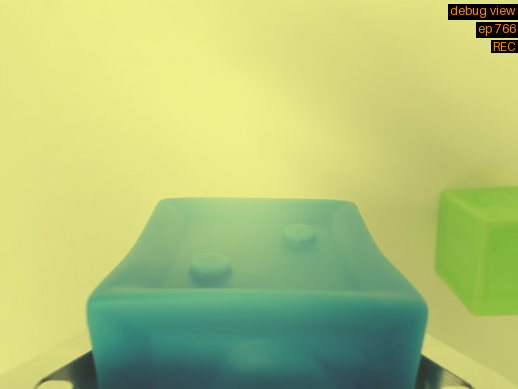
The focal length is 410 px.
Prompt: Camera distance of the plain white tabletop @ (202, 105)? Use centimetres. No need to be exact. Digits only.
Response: 23

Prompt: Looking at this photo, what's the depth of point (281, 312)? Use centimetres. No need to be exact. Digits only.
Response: 7

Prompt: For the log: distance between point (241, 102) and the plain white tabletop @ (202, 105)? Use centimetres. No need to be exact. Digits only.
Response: 2

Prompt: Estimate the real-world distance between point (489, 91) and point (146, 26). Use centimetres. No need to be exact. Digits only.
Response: 19

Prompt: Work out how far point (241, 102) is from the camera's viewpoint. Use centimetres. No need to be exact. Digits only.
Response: 23

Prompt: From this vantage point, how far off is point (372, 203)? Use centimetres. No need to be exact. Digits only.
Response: 25

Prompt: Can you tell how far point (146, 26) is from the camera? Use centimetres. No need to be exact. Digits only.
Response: 22

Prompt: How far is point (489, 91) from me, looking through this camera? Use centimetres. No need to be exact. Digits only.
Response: 23

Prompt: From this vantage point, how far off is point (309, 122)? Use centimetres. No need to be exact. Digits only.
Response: 24

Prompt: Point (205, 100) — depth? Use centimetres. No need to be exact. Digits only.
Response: 23

